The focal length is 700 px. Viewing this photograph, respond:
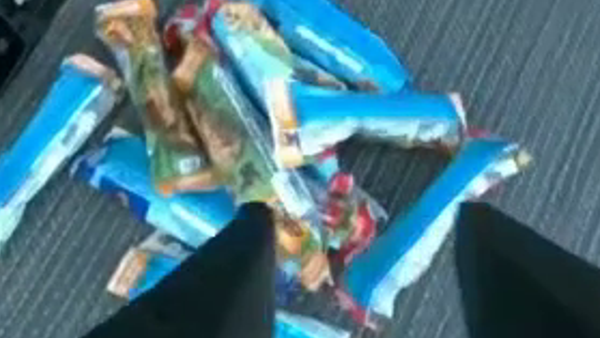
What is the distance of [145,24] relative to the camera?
0.39 metres

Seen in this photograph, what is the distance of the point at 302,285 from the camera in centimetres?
36.9

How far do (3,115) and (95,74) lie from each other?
0.06 m

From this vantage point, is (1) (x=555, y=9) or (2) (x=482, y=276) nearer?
(2) (x=482, y=276)

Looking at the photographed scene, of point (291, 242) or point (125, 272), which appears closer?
point (291, 242)

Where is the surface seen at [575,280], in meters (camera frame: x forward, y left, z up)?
(0.079, -0.031, -0.012)

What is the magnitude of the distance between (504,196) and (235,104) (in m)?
0.16

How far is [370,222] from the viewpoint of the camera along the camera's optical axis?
36.4cm

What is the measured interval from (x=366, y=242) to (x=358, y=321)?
1.64 inches

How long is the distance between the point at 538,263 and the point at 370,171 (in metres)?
0.31

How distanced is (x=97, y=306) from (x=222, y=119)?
4.69 inches

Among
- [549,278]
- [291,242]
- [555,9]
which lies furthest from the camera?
[555,9]

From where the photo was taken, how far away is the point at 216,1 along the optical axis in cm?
37.6

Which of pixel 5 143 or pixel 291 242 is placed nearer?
pixel 291 242

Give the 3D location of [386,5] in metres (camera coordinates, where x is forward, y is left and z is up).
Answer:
(0.423, -0.053, 0.100)

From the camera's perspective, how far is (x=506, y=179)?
0.39 m

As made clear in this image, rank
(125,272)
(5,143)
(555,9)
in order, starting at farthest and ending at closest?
(555,9) → (5,143) → (125,272)

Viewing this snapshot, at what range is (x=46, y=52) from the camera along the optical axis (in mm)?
411

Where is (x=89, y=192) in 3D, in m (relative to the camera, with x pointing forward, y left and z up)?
(0.389, 0.116, -0.013)

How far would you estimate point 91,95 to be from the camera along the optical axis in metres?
0.39

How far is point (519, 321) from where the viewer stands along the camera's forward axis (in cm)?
8.4

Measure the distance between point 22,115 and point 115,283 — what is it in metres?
0.11

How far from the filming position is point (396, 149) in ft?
1.30
